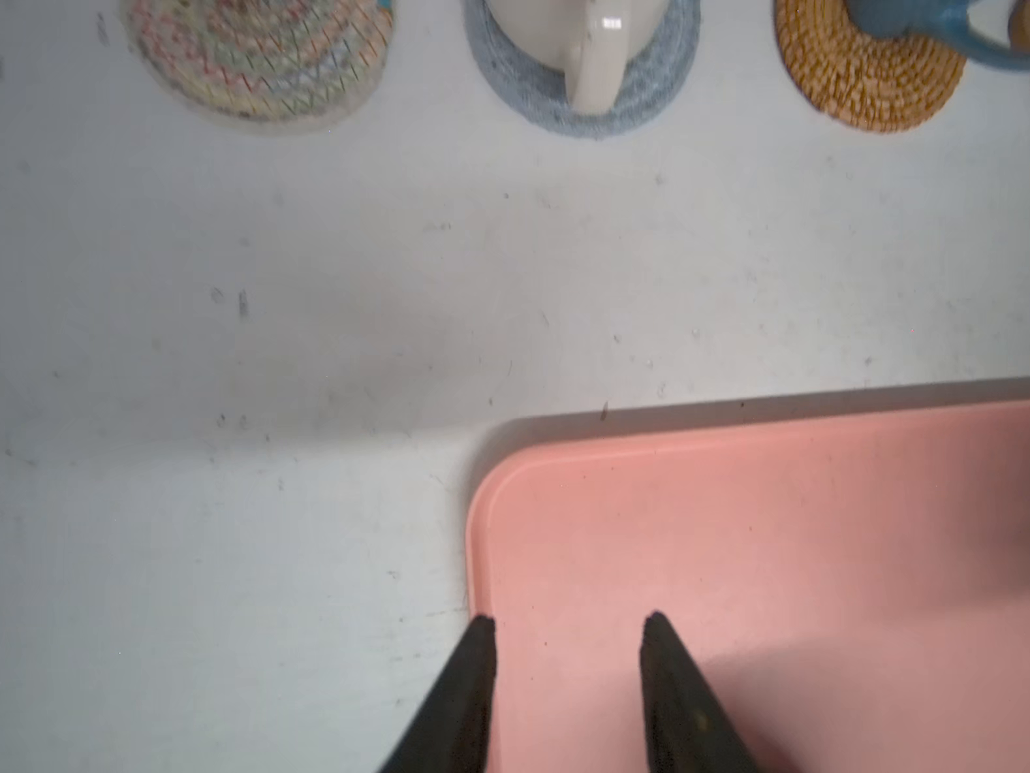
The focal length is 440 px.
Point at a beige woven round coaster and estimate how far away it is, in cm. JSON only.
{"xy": [880, 85], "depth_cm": 22.1}
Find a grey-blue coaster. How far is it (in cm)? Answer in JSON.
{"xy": [523, 79], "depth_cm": 19.6}
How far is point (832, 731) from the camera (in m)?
0.210
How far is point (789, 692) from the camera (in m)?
0.208
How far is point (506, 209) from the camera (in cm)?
19.9
